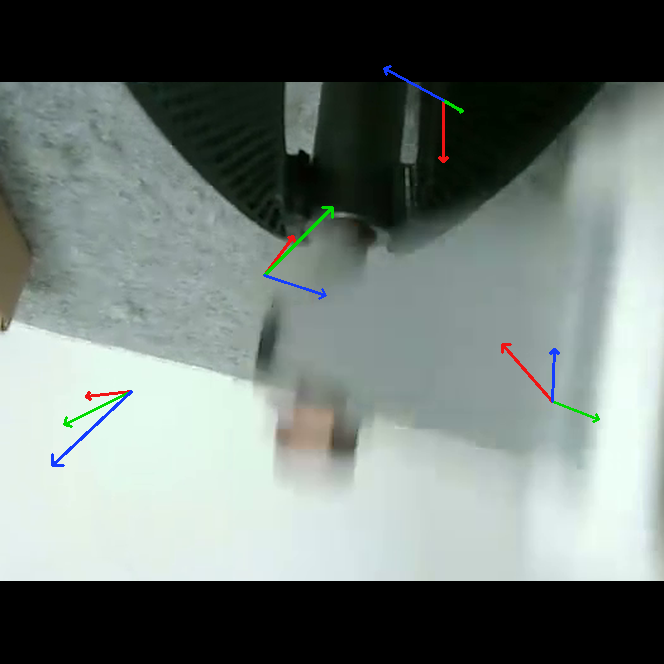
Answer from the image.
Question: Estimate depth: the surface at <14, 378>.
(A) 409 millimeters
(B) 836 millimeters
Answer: (A) 409 millimeters

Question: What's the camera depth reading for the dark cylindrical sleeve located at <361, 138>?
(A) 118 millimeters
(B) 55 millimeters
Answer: (A) 118 millimeters

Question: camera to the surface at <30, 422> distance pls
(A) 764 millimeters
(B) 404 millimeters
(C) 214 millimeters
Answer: (B) 404 millimeters

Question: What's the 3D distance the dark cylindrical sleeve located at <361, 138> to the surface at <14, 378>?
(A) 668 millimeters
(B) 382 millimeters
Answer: (B) 382 millimeters

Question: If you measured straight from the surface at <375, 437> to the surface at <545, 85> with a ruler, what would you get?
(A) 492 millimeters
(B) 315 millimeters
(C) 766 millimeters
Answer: (A) 492 millimeters

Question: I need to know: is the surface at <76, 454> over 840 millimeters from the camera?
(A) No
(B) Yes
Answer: (A) No

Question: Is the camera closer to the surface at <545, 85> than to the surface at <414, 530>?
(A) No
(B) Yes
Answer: (B) Yes

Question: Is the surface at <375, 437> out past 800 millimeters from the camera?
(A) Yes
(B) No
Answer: (B) No

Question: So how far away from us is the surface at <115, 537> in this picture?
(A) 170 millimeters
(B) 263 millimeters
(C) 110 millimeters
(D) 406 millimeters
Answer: (D) 406 millimeters

